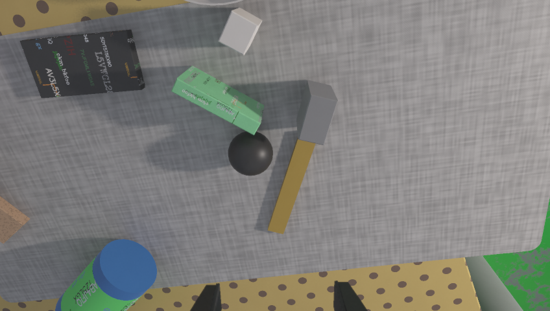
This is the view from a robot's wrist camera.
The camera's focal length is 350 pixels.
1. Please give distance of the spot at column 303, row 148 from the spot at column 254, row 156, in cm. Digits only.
6
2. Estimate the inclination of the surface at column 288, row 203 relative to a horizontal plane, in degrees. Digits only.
0
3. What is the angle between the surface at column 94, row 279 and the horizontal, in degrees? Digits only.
40
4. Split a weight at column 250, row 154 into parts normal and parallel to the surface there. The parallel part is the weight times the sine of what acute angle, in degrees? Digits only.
23
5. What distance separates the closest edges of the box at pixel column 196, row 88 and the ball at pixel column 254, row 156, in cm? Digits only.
1
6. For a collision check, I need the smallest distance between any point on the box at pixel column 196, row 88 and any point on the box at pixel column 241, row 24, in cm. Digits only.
4
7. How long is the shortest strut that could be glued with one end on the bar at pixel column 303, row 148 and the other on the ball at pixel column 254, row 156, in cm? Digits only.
2
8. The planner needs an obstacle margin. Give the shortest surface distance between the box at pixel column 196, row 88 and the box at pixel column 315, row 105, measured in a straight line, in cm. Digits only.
3
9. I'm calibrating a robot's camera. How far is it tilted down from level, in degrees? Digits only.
65
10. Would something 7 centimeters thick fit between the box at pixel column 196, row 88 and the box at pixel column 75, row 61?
No
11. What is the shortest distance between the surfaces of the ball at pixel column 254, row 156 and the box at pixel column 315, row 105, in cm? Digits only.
3
